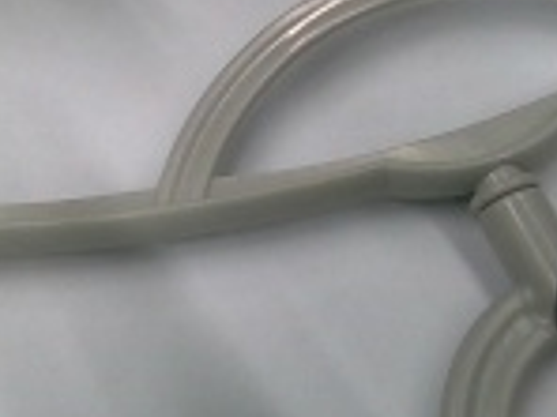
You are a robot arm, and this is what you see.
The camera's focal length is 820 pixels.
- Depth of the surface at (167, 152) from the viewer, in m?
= 0.172
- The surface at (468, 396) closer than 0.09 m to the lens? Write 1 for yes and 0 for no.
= 0
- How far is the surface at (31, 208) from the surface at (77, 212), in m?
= 0.010
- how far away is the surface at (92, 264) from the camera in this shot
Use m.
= 0.160
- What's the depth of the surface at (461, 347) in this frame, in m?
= 0.155
